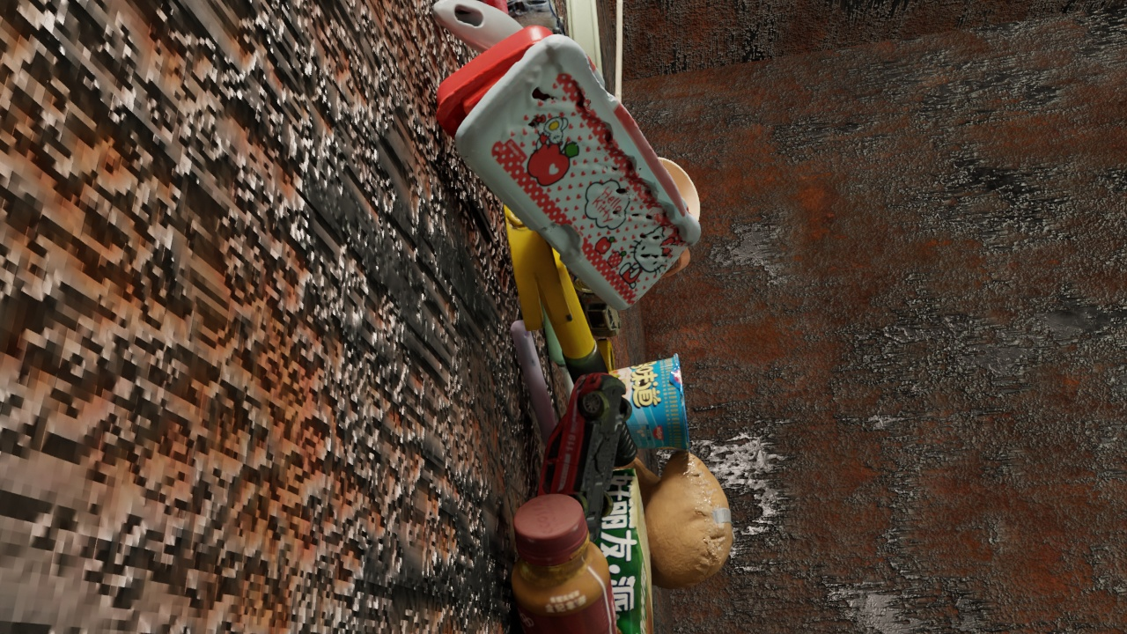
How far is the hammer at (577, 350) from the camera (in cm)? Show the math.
Opposite edges: (513, 213), (617, 466)
Real span across the view ≈ 21.1 cm
Span in the image = √((617 − 513)² + (466 − 213)²) = 274 px
Focal length ≈ 810 px
Depth = focal length × real span ÷ span in the image = 810 × 21.1 ÷ 274 = 62.4 cm
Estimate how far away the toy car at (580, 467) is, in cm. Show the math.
Opposite edges: (605, 372), (593, 540)
Real span across the view ≈ 11.6 cm
Span in the image = √((605 − 593)² + (540 − 372)²) = 168 px
Depth = focal length × real span ÷ span in the image = 810 × 11.6 ÷ 168 = 55.9 cm
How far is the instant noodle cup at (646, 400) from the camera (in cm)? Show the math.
Opposite edges: (650, 361), (672, 448)
Real span across the view ≈ 9.0 cm
Span in the image = √((672 − 650)² + (448 − 361)²) = 90 px
Depth = focal length × real span ÷ span in the image = 810 × 9.0 ÷ 90 = 81.0 cm
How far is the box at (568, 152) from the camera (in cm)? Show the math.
Opposite edges: (482, 53), (654, 285)
Real span across the view ≈ 16.6 cm
Span in the image = √((654 − 482)² + (285 − 53)²) = 289 px
Depth = focal length × real span ÷ span in the image = 810 × 16.6 ÷ 289 = 46.5 cm
